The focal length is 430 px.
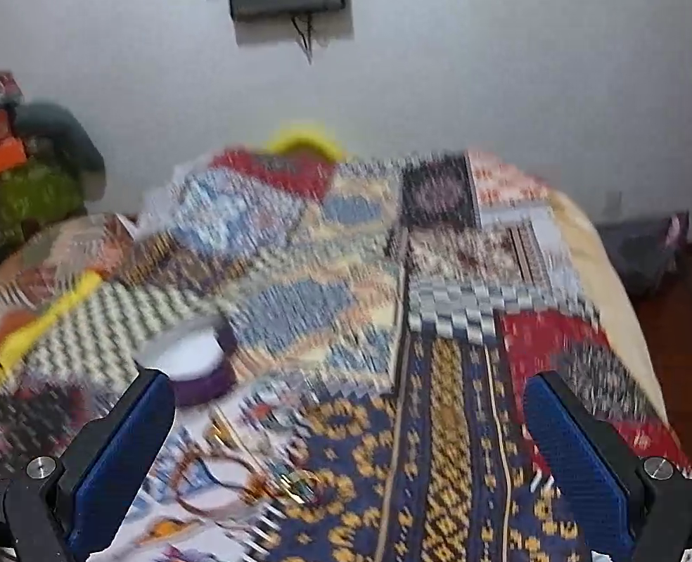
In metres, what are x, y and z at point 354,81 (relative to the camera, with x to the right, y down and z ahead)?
(0.028, -0.688, 1.391)

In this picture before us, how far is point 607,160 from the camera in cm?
142.6

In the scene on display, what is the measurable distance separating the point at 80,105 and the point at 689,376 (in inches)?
99.21

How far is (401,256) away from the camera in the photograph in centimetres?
56.5

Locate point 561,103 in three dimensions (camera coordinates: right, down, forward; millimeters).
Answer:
(785, -632, 1342)

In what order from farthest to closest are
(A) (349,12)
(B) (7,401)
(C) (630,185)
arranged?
(C) (630,185) → (A) (349,12) → (B) (7,401)

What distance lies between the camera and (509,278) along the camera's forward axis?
58.3 centimetres

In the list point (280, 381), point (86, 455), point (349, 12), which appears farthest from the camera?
point (349, 12)

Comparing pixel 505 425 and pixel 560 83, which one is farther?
pixel 560 83

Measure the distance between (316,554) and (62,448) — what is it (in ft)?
0.822

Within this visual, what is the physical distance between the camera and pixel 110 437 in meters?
0.081

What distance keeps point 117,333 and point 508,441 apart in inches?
16.07

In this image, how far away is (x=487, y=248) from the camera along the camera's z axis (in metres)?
0.660

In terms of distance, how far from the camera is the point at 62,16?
4.180ft

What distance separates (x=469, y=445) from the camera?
10.18 inches

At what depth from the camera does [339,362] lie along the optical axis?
1.132 ft

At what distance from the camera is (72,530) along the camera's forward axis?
0.192 feet

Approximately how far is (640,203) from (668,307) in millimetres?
453

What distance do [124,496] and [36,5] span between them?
6.999 ft

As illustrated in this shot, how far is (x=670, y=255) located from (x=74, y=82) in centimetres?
244.6

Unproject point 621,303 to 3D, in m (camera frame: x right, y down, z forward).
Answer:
(0.395, 0.037, 0.534)

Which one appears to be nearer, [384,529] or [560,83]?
[384,529]

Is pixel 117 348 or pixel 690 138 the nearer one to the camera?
pixel 117 348
